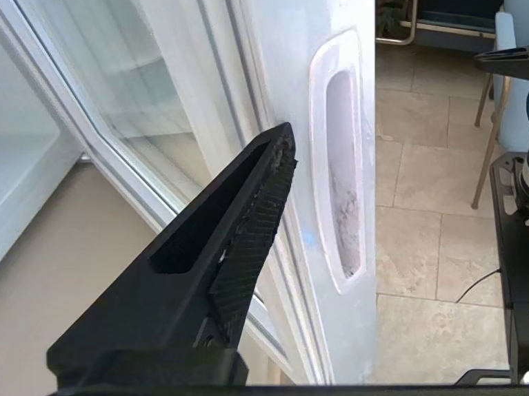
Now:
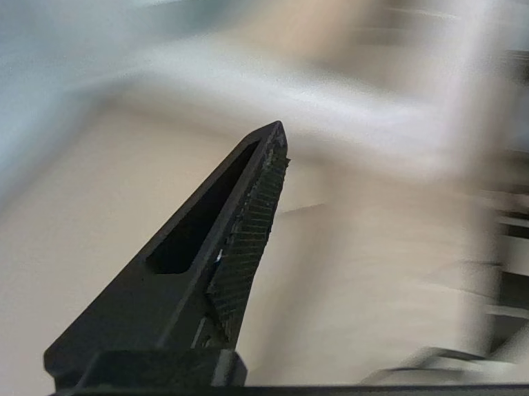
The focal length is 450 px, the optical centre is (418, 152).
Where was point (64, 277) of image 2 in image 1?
hidden
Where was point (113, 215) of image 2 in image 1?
hidden
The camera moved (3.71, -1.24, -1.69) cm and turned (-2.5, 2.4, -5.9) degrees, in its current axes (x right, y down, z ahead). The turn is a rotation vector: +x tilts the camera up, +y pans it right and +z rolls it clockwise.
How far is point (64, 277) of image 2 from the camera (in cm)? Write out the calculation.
In image 1: hidden, so can't triangulate
Depth ≈ 38.1 cm
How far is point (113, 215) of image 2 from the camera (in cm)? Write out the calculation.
In image 1: hidden, so can't triangulate
Depth ≈ 42.4 cm
